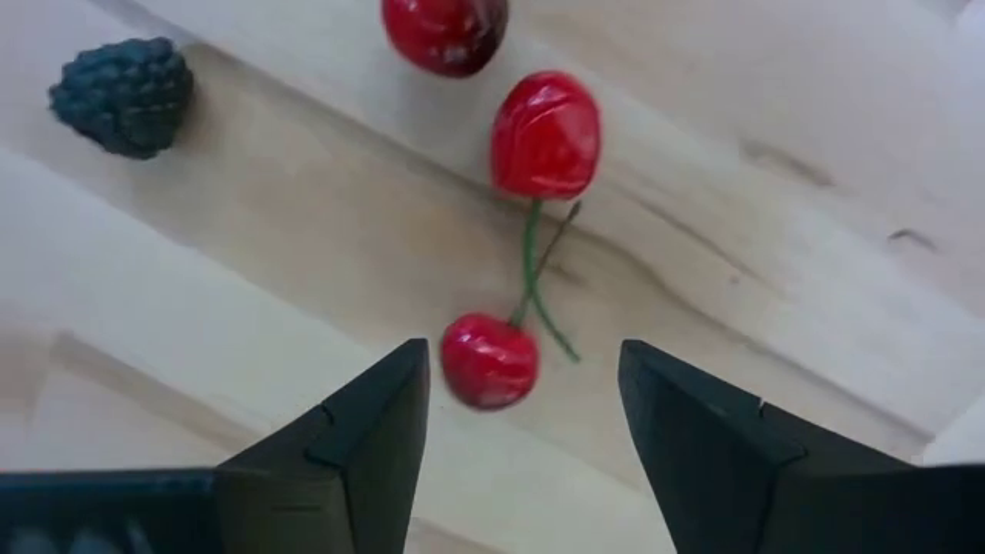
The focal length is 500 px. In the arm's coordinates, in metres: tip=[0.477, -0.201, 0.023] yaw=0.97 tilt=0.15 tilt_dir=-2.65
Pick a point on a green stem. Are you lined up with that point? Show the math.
Green stem: at (530, 265)
Spot straight below the gripper: (541, 342)
Error right in the image ≈ -0.005 m
Error up in the image ≈ 0.016 m
Image right, in the arm's axes = (cos(yaw), sin(yaw)) = (cos(0.97), sin(0.97)) = (0.565, 0.825)
Image up, in the arm's axes = (-sin(yaw), cos(yaw)) = (-0.825, 0.565)
Move = error right * image right + error up * image up = -0.005 * (0.565, 0.825) + 0.016 * (-0.825, 0.565) = (-0.016, 0.005) m
New position = tip + move = (0.477, -0.201) + (-0.016, 0.005) = (0.461, -0.196) m
Distance to move = sqrt((-0.016)^2 + 0.005^2) = 0.017 m
Lined up (within 0.02 m)? 0.017 < 0.02, so yes
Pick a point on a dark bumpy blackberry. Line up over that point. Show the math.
Dark bumpy blackberry: at (125, 94)
Spot straight below the gripper: (541, 342)
Error right in the image ≈ -0.086 m
Error up in the image ≈ 0.055 m
Image right, in the arm's axes = (cos(yaw), sin(yaw)) = (cos(0.97), sin(0.97)) = (0.565, 0.825)
Image up, in the arm's axes = (-sin(yaw), cos(yaw)) = (-0.825, 0.565)
Move = error right * image right + error up * image up = -0.086 * (0.565, 0.825) + 0.055 * (-0.825, 0.565) = (-0.094, -0.040) m
New position = tip + move = (0.477, -0.201) + (-0.094, -0.040) = (0.383, -0.241) m
Distance to move = sqrt((-0.094)^2 + (-0.040)^2) = 0.102 m
Lined up already (within 0.02 m)? 0.102 >= 0.02, so no
